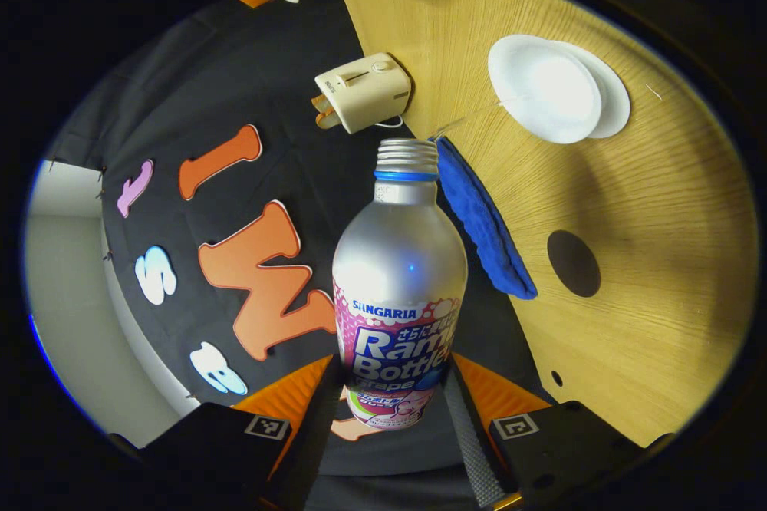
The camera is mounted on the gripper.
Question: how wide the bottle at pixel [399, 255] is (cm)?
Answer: 5.3 centimetres

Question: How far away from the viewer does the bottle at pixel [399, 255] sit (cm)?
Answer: 8.4 centimetres

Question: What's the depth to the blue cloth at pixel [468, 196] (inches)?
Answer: 13.9 inches

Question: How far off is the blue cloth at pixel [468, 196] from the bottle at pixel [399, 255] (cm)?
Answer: 31.3 centimetres

